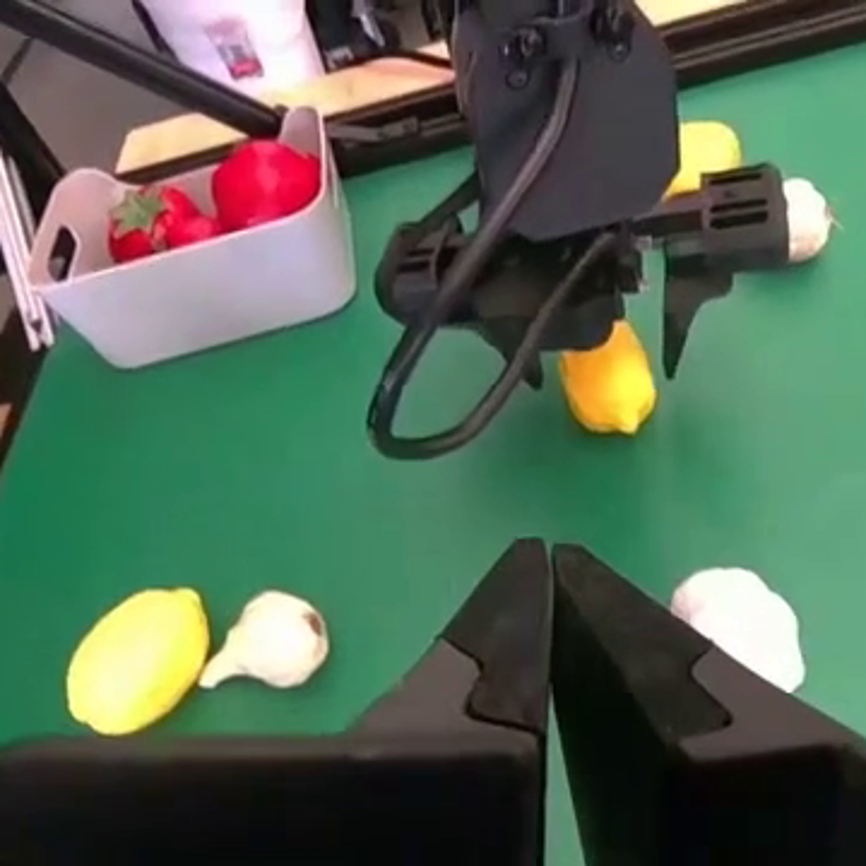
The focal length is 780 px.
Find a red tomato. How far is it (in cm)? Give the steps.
Pixel: (155, 208)
Edges: (109, 234), (196, 205)
Apparent span = sqrt((196 - 109)^2 + (234 - 205)^2) = 92 px
Actual span ≈ 6.0 cm
Depth = focal length * actual span / apparent span = 780 * 6.0 / 92 = 50.9 cm
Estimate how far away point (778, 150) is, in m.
0.520
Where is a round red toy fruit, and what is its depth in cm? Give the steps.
Pixel: (268, 176)
Edges: (212, 185), (318, 185)
Apparent span = 318 - 212 = 106 px
Actual span ≈ 6.1 cm
Depth = focal length * actual span / apparent span = 780 * 6.1 / 106 = 44.9 cm
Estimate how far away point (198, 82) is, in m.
0.552
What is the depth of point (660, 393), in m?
0.416
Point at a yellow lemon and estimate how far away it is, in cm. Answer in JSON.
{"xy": [706, 140], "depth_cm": 46.6}
